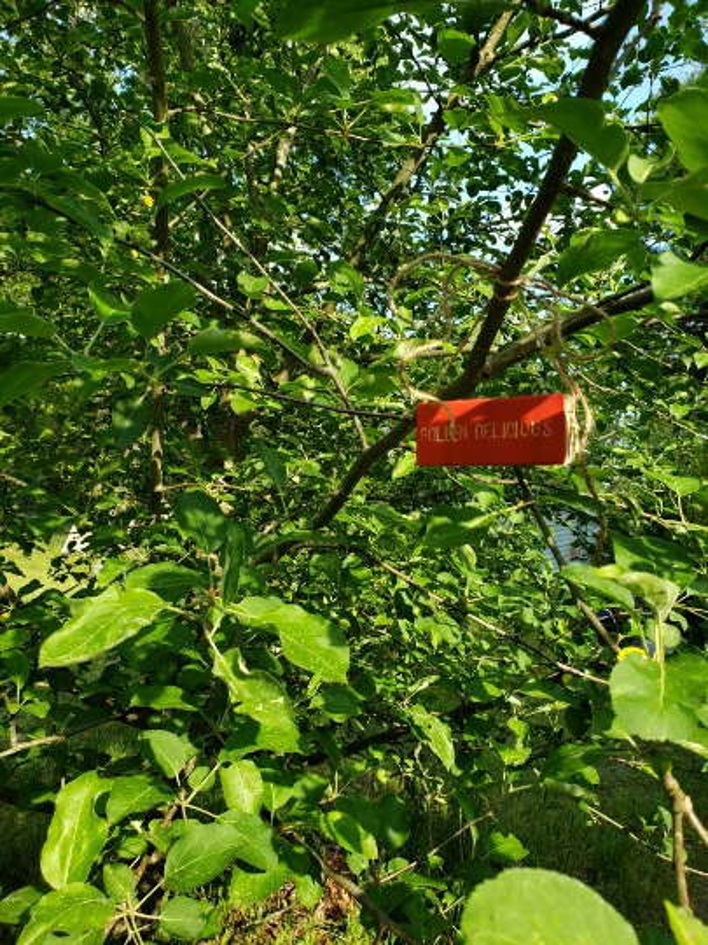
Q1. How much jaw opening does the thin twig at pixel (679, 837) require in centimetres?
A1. around 0.5 cm

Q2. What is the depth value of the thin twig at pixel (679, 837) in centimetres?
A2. around 49.2 cm

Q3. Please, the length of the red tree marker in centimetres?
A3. around 11.2 cm

